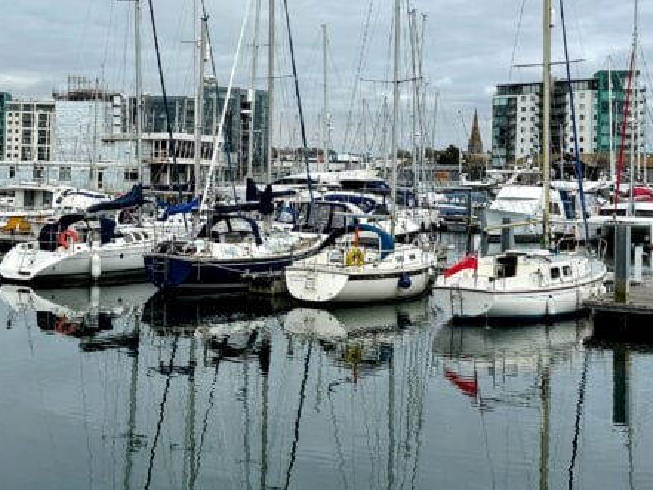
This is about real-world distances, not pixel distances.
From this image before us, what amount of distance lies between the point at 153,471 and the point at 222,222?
25689 millimetres

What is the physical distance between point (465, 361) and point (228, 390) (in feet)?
22.0

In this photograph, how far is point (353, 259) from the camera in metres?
32.1

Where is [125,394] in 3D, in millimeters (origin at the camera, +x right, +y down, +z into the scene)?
(-4207, 3097, 20193)

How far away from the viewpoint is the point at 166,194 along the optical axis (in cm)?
6436

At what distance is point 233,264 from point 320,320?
4.94m

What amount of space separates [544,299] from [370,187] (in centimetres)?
4141

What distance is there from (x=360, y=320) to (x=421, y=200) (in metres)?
38.5

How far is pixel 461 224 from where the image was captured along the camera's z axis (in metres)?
71.3

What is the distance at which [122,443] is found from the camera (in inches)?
656

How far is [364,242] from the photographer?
37065 mm

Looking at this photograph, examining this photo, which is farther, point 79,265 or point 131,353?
point 79,265

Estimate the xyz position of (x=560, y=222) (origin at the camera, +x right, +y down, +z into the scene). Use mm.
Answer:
(12000, -1276, 52408)

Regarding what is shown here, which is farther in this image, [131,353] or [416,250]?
[416,250]

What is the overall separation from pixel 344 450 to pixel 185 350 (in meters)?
9.17

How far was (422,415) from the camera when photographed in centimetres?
1946

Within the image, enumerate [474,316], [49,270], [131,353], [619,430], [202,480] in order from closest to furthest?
[202,480] < [619,430] < [131,353] < [474,316] < [49,270]

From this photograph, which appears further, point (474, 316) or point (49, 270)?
point (49, 270)

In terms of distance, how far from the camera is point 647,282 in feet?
118

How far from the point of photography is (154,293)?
3478 centimetres

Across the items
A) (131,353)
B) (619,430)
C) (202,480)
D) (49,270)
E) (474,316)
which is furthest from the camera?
(49,270)

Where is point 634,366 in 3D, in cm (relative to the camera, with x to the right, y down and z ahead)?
(737, 287, 2508)

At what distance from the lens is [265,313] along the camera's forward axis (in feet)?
103
